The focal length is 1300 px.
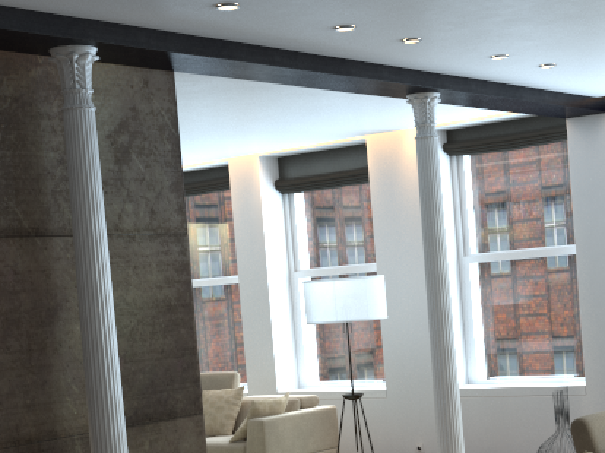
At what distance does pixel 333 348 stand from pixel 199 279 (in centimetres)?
196

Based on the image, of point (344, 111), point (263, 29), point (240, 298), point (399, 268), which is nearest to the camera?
point (263, 29)

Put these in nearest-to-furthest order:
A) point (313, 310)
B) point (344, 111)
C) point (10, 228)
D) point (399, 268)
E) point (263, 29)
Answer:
point (10, 228) → point (263, 29) → point (344, 111) → point (313, 310) → point (399, 268)

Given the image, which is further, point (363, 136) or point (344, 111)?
point (363, 136)

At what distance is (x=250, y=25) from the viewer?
674 centimetres

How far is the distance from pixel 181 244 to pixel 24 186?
41.9 inches

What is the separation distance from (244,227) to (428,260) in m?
4.59

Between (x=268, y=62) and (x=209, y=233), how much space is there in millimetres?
6678

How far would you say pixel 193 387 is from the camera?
723cm

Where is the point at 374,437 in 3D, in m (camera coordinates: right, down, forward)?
(0.67, 1.97, 12.01)

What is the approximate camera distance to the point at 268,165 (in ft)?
42.7

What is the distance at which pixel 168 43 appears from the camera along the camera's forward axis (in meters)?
6.75

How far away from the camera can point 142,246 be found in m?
7.06

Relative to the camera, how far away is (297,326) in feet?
42.8

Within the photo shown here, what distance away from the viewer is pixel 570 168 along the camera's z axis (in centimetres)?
1064

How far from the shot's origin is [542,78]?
9.08 metres

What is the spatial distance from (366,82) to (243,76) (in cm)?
88

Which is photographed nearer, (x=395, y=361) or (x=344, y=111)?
(x=344, y=111)

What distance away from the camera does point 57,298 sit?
260 inches

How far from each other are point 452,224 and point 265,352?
243 cm

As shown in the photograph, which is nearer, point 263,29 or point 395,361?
point 263,29

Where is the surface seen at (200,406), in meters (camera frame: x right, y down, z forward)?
(-0.57, 1.01, 7.26)

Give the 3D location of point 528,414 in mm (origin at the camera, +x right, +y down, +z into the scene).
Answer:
(1933, 1606, 10926)
